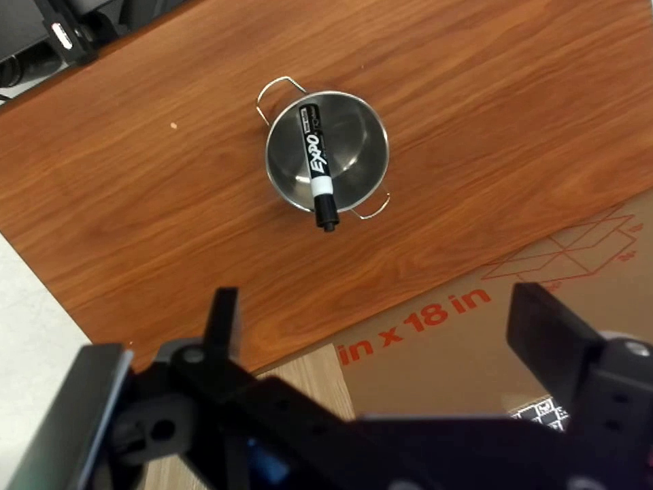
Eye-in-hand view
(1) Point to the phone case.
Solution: I don't see any phone case in this image.
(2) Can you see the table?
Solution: yes
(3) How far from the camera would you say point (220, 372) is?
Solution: It's 10.6cm away.
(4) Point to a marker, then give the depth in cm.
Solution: (317, 153), 39.4cm
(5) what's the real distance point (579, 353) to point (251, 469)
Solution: Roughly 8.6cm in a straight line.
